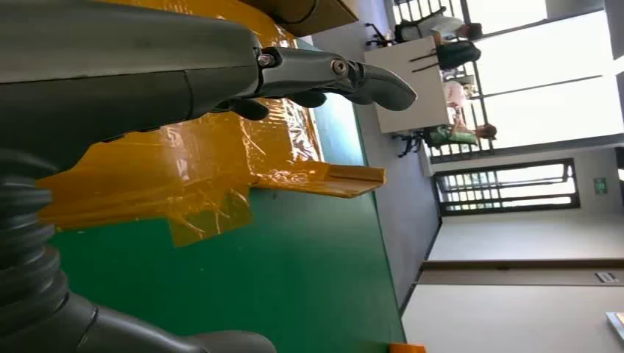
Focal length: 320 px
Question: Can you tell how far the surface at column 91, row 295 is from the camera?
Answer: Its depth is about 26.3 centimeters.

